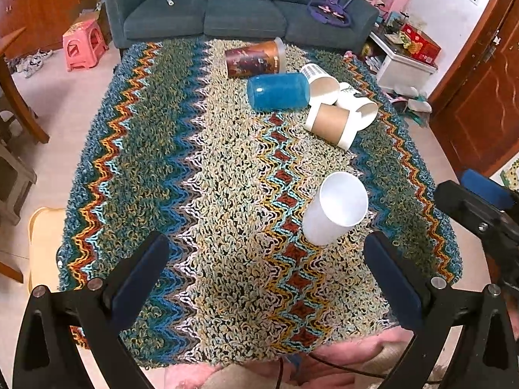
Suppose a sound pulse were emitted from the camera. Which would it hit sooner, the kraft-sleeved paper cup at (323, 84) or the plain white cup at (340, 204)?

The plain white cup

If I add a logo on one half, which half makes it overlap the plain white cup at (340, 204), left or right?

Right

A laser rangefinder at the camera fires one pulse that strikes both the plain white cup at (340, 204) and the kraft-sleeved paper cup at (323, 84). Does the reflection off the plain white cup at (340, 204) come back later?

No

